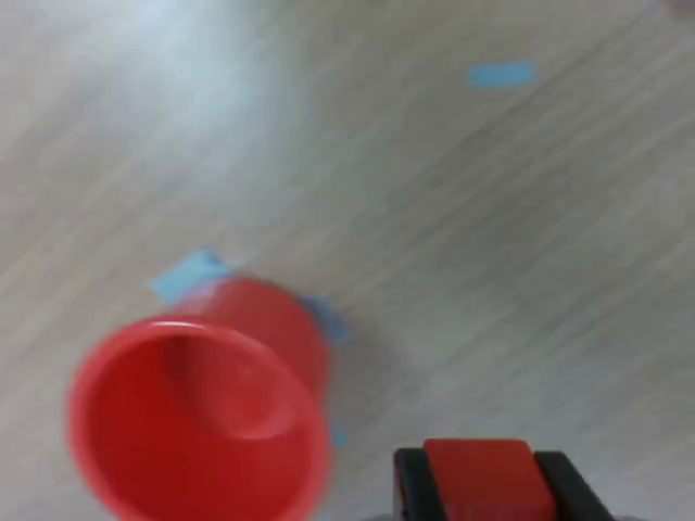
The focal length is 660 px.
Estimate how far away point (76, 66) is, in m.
0.274
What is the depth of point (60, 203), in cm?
29.3
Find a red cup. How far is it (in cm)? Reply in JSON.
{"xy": [197, 423], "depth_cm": 31.1}
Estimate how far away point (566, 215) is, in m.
0.271
